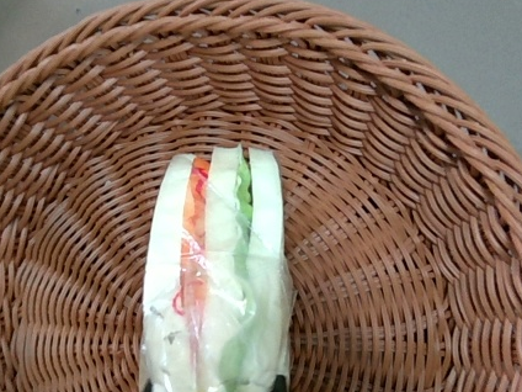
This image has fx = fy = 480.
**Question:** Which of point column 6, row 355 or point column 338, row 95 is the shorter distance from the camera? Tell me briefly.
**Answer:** Point column 338, row 95, by the look of it.

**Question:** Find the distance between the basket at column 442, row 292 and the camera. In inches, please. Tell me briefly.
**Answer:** 8.3 inches, roughly.

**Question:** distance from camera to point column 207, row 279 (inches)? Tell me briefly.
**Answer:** Depth: 6.1 inches.

